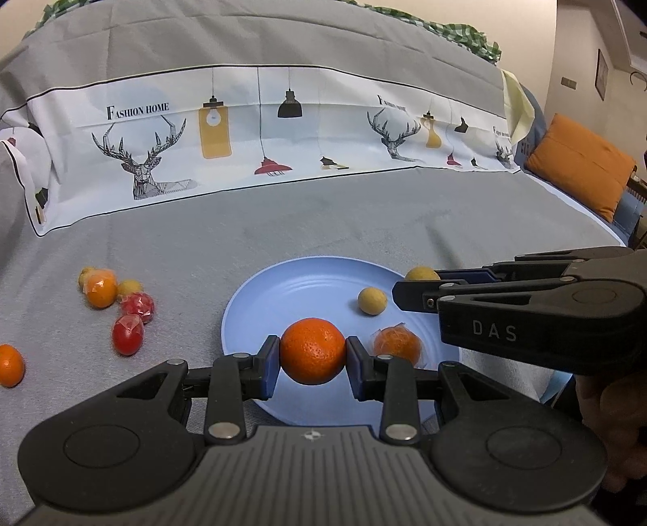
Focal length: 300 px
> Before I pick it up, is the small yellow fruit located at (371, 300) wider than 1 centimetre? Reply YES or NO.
YES
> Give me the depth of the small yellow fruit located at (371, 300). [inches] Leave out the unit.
11.0
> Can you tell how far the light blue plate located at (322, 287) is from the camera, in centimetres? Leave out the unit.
30.8
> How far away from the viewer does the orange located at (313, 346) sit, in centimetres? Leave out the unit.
13.7
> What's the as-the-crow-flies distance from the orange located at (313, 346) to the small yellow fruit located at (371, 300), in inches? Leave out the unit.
6.0
